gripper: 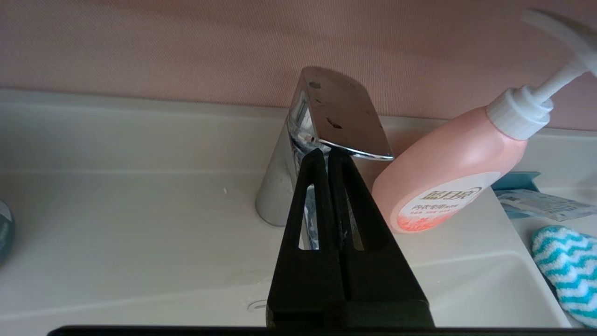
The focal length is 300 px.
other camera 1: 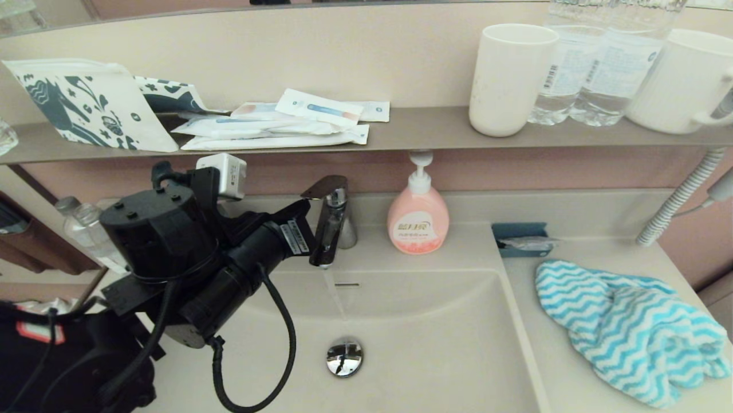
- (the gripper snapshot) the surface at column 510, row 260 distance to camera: 13.7 inches
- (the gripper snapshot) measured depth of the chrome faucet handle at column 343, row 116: 5.8 inches
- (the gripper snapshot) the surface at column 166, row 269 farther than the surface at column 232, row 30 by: 1.7 inches
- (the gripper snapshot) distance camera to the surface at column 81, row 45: 7.9 inches
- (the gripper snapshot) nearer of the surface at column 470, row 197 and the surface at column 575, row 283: The surface at column 470, row 197
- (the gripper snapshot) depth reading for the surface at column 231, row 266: 10.7 inches
